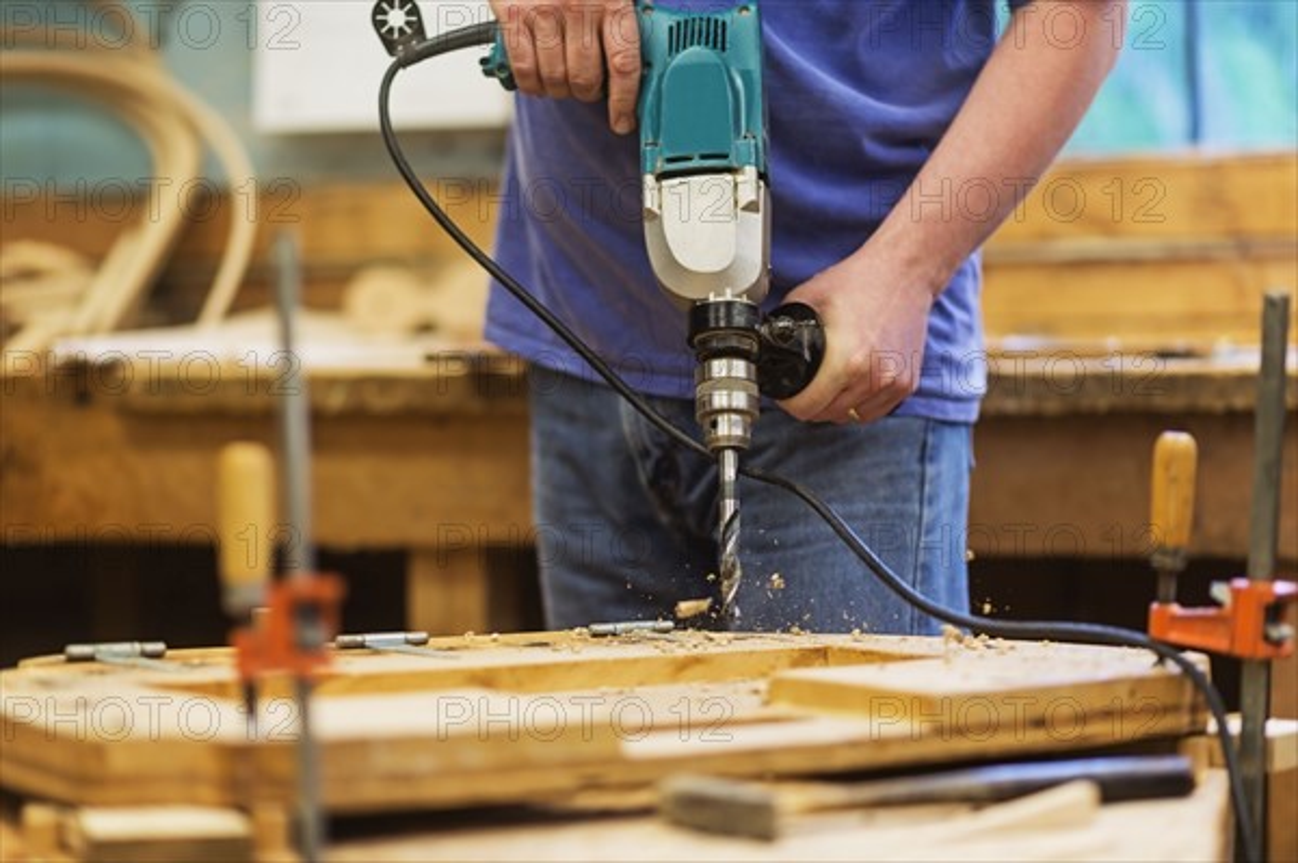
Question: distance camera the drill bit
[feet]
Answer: 7.5ft

